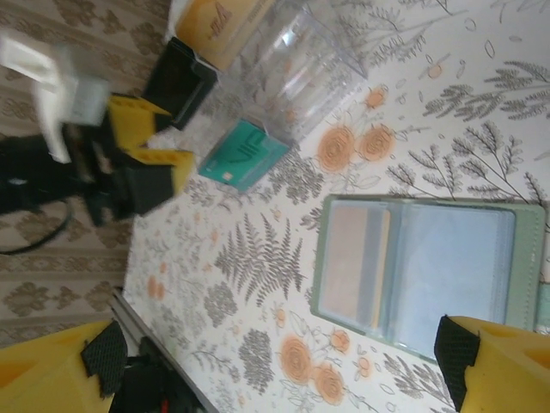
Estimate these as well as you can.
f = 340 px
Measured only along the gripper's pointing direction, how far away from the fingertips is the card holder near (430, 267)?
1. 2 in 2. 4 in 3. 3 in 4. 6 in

2

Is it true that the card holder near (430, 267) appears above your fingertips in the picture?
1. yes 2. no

1

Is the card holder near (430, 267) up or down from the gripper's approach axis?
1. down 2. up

1

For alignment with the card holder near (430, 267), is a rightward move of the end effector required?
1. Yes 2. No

1

